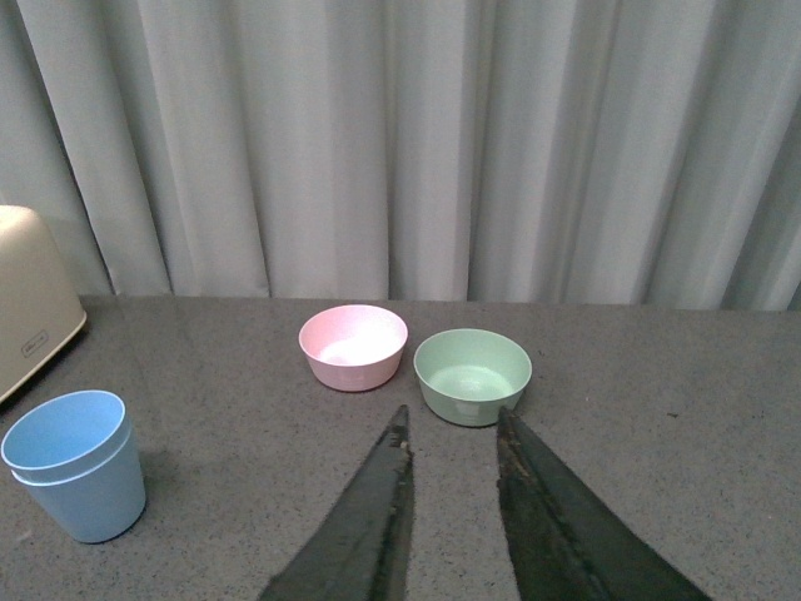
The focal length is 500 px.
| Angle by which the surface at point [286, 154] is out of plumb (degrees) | 2 |
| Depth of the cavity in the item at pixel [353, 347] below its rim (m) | 0.046 |
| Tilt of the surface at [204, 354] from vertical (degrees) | 90 |
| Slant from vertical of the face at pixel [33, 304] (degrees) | 0 |
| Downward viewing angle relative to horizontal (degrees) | 29 |
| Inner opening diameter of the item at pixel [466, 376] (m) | 0.113 |
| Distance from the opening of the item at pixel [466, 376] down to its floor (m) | 0.044 |
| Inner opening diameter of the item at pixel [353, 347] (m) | 0.119 |
